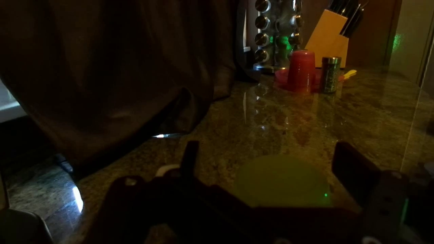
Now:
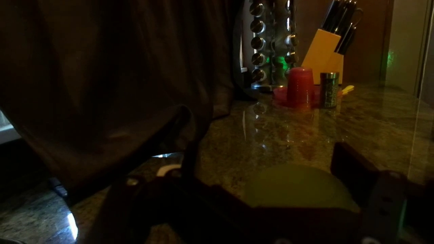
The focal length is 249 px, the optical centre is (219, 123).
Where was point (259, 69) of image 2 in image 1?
[262, 50]
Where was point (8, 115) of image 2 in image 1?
[14, 93]
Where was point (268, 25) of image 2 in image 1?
[274, 3]
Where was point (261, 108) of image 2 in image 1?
[262, 90]
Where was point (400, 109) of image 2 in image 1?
[399, 98]
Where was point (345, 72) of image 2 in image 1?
[349, 55]
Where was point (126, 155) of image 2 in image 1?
[128, 135]
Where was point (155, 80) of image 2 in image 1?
[156, 60]
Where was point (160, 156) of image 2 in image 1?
[161, 136]
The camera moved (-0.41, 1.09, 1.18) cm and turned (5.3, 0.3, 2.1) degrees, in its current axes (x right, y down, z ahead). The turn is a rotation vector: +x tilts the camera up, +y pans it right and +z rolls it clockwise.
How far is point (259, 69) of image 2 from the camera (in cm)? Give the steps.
In image 1: (262, 50)
Lens distortion: small
With the camera's turn undone = (262, 50) rotated by (-5.3, -0.3, -2.1) degrees = (257, 73)
Disparity in y = 73 - 69 = 4 px, too small to triangulate
Estimated depth: about 92.5 cm
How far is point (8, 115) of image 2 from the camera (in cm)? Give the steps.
In image 1: (14, 93)
Lens distortion: small
With the camera's turn undone = (14, 93) rotated by (-5.3, -0.3, -2.1) degrees = (12, 124)
Disparity in y = 124 - 115 = 9 px, too small to triangulate
Estimated depth: about 25.8 cm
